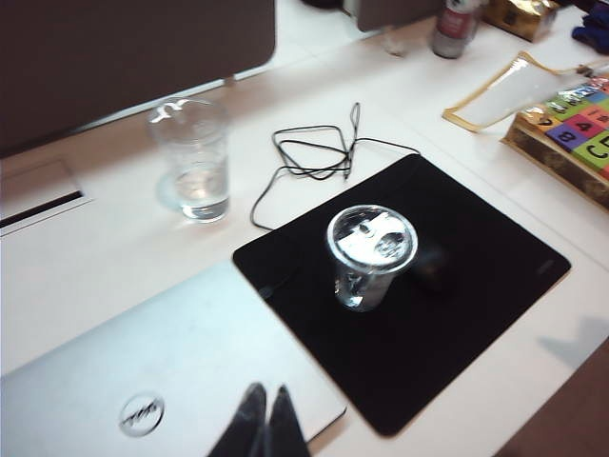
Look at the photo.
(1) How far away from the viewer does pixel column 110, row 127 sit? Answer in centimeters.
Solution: 70.5 cm.
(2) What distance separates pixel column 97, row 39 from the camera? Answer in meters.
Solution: 0.602 m.
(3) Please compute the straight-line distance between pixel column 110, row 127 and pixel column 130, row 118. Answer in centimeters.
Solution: 3.6 cm.
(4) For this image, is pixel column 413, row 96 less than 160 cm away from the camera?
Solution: Yes.
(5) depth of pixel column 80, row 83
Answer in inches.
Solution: 24.7 in.
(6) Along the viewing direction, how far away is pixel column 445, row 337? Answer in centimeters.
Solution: 50.1 cm.
